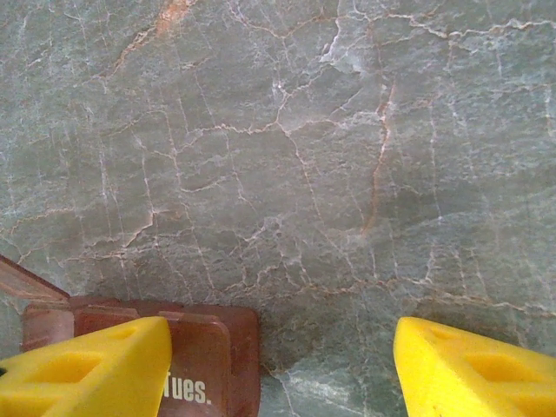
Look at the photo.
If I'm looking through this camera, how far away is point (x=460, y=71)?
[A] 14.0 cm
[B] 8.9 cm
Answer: [B]
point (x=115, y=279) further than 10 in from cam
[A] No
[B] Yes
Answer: [A]
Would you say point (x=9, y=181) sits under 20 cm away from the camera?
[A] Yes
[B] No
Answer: [A]
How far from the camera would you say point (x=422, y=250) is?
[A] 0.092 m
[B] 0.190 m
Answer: [A]
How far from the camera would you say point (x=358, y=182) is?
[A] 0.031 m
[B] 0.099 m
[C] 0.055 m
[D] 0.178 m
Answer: [B]
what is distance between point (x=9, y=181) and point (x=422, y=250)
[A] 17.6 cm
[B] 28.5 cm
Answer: [A]
